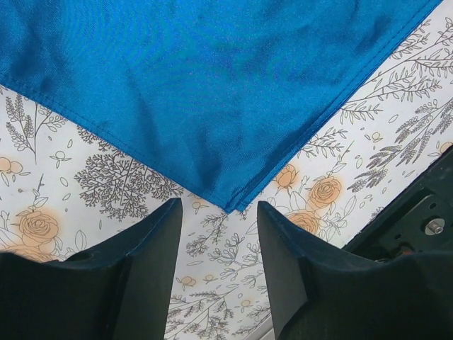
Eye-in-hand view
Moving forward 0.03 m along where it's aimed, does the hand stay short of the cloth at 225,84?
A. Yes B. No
A
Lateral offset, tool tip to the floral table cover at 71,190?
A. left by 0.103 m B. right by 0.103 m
A
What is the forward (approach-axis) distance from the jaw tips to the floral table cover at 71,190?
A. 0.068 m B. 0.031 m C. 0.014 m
B
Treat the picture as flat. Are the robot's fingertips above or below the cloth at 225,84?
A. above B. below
B
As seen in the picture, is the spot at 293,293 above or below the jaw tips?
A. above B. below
B
